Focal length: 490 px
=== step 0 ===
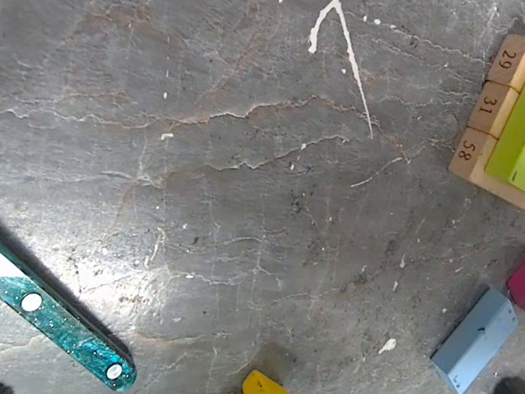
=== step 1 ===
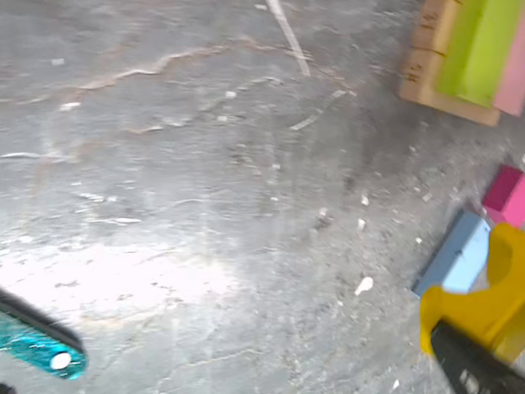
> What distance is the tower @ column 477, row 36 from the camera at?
Roughly 227 millimeters.
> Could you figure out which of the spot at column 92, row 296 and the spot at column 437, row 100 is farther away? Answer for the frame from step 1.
The spot at column 437, row 100.
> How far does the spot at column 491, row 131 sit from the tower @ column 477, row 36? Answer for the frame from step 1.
Roughly 100 millimeters.
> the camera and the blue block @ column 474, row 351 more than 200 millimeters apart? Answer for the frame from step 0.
Yes.
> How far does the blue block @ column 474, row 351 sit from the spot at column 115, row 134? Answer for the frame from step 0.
Roughly 264 millimeters.
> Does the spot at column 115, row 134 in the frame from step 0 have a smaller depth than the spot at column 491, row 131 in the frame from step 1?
Yes.
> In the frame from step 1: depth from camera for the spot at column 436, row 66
Roughly 238 millimeters.
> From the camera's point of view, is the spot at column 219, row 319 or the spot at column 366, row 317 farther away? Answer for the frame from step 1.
The spot at column 366, row 317.
